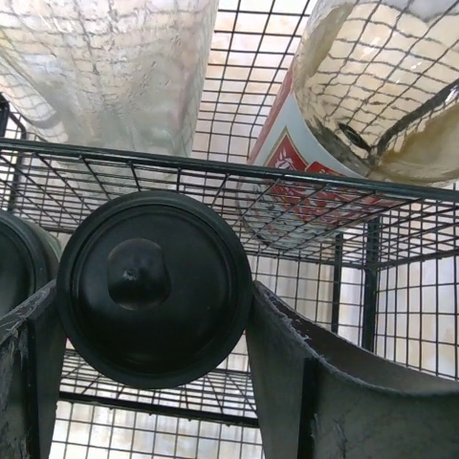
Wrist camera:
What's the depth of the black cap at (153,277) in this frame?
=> 0.110m
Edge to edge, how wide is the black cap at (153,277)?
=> 0.060m
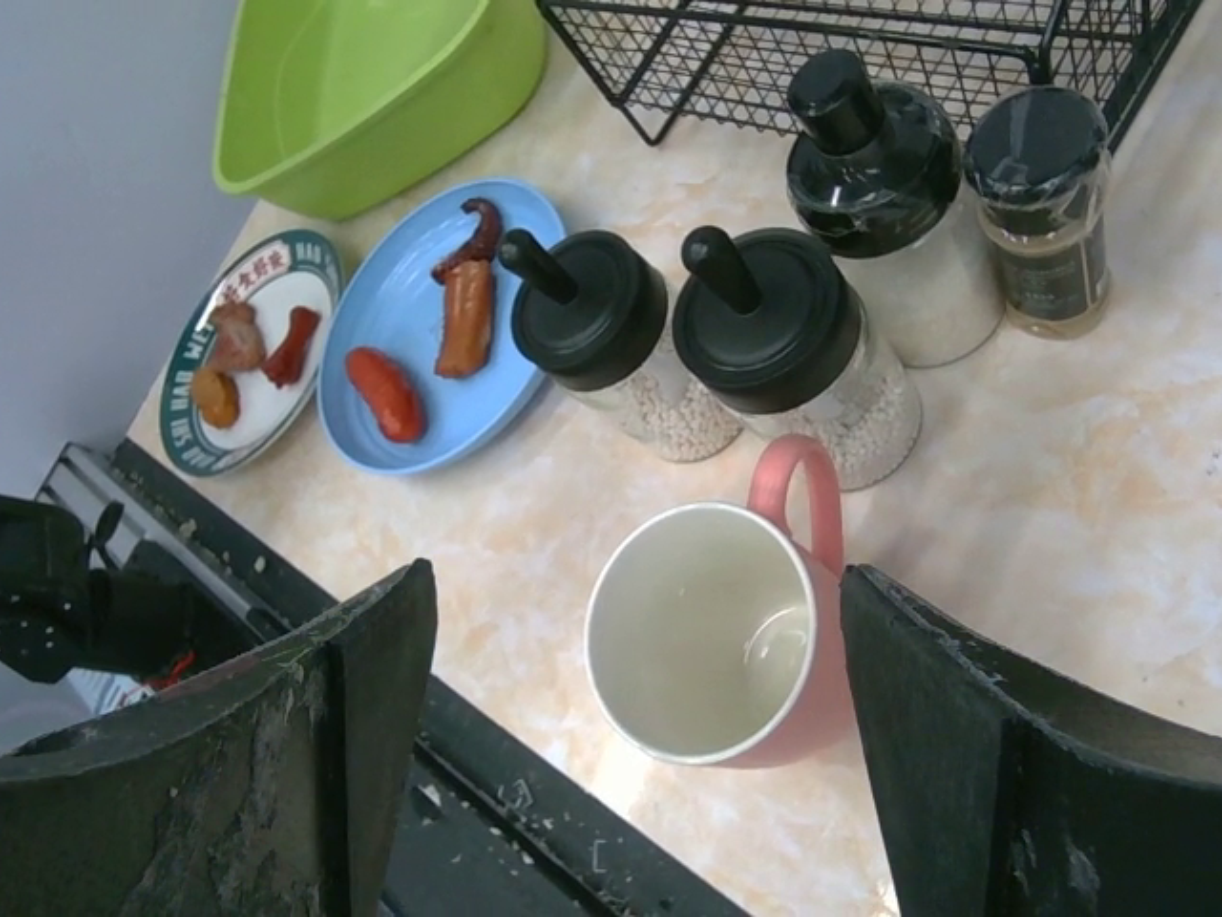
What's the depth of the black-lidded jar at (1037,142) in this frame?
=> 0.252m
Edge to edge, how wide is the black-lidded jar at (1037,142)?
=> 0.039m
